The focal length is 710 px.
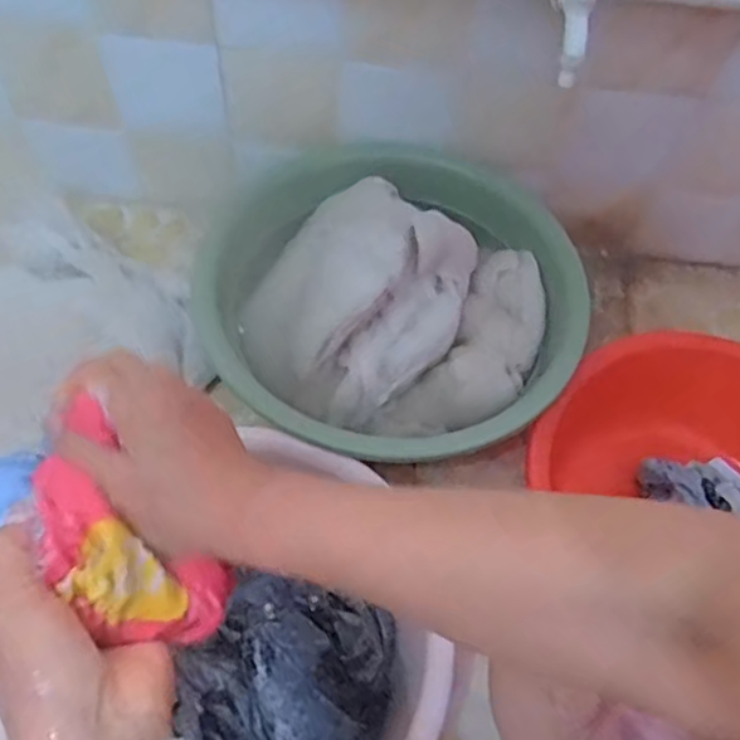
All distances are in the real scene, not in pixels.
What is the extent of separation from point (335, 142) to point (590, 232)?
0.408 meters

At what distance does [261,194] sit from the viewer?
1023 mm

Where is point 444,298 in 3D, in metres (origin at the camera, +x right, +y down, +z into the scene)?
(0.088, -0.083, 0.830)

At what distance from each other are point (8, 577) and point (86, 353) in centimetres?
60.1

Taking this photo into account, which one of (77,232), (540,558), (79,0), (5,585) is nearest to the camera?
(540,558)

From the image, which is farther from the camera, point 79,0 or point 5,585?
point 79,0

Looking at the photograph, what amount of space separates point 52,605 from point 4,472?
82 millimetres

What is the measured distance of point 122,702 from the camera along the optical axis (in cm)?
30.2

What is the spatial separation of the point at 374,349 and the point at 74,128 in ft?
1.775

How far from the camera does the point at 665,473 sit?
0.831 meters

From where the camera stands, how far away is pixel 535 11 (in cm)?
85.5

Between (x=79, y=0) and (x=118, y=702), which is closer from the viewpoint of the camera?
(x=118, y=702)

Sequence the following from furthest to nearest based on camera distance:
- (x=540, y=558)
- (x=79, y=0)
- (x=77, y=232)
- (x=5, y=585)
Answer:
(x=77, y=232) → (x=79, y=0) → (x=5, y=585) → (x=540, y=558)

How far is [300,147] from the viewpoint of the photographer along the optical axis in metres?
0.973

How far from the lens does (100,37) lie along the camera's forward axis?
2.765ft

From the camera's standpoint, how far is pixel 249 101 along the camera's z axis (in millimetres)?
918

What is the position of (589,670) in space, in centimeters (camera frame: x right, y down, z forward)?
(8.9, 12.2, 28.8)

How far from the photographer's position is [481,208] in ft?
3.053

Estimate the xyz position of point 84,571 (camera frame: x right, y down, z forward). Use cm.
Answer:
(-13.0, 9.2, 32.4)

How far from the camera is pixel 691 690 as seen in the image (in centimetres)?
25.7

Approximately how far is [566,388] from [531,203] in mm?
247

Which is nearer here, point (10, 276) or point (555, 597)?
point (555, 597)

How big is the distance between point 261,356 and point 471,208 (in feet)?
1.141
